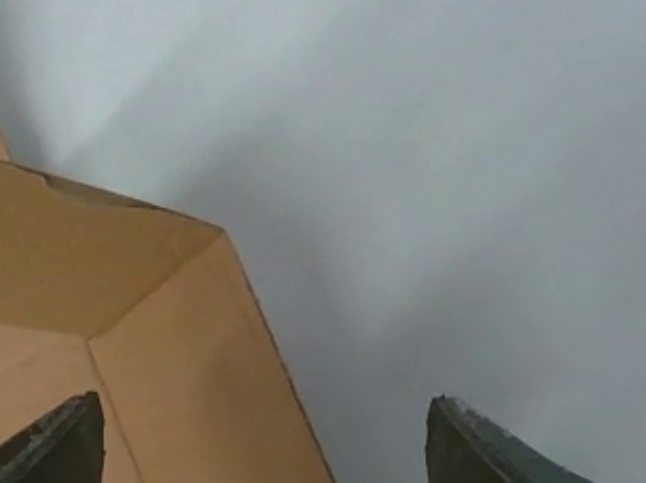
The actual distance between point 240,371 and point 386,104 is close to 0.078 m.
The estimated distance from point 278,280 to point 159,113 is 0.059 m.
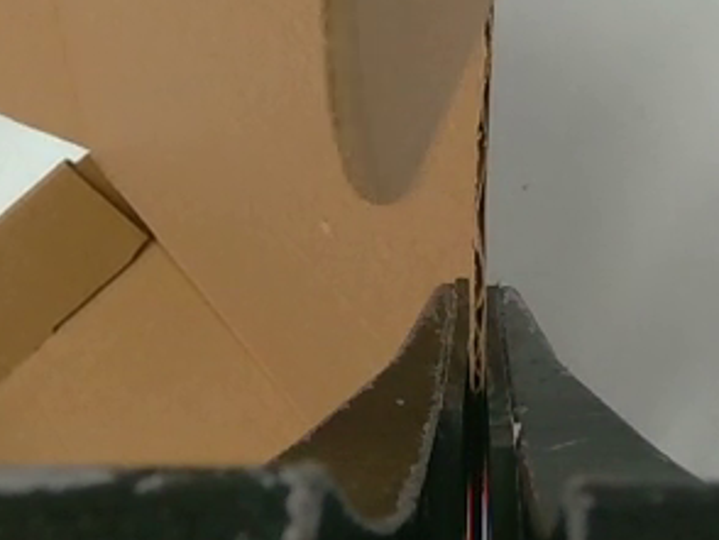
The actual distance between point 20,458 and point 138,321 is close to 0.073 m.
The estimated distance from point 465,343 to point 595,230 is 0.271 m.
